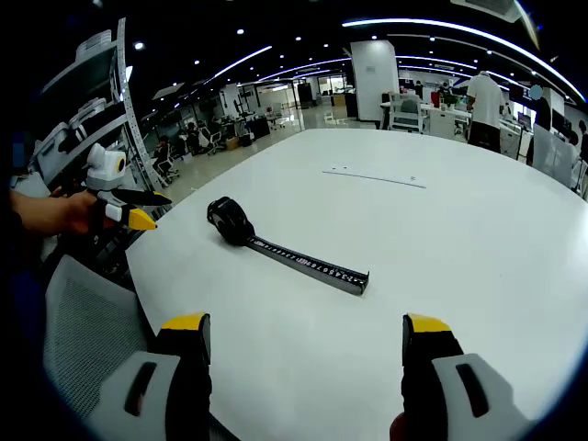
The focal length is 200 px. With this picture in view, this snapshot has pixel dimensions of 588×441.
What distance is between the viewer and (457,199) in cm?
35.3

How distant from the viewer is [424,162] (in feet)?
1.726

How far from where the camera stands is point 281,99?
549.9 cm

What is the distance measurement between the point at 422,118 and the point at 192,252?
2.989m

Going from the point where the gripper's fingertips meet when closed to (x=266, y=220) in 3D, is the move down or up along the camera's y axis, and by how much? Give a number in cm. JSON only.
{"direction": "up", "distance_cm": 7.1}

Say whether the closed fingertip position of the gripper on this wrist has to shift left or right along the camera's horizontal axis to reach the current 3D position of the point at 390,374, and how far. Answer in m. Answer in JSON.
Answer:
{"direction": "right", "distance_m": 0.093}

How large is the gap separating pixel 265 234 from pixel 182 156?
6.268 m

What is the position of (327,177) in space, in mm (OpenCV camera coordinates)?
(71, -132, 529)

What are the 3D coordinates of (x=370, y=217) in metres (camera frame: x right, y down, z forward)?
(0.133, -0.015, 0.362)

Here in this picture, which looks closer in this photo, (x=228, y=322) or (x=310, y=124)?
(x=228, y=322)

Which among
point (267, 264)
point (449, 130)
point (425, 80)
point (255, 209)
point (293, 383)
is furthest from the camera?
point (425, 80)

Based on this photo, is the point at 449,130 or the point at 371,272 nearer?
the point at 371,272

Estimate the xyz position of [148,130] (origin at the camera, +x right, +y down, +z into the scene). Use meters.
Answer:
(-4.917, -3.021, 4.245)

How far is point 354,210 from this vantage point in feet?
1.274

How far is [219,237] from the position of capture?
40.5 centimetres

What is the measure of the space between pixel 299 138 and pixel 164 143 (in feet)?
14.949

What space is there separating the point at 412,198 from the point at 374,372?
35.7cm

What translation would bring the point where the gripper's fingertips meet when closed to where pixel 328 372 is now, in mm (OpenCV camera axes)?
(25, 102, 45)

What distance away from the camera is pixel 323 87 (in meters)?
5.319

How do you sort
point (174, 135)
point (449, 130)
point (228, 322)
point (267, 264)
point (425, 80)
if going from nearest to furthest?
point (228, 322), point (267, 264), point (449, 130), point (425, 80), point (174, 135)

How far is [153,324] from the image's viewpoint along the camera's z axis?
0.781 ft

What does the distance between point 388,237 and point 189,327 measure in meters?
0.314

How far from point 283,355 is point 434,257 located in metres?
0.262

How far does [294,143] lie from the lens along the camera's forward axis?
902 mm

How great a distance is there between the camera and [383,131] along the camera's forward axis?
87.7 cm

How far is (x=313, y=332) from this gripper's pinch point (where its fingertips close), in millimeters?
114

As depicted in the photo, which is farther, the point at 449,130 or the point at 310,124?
the point at 310,124
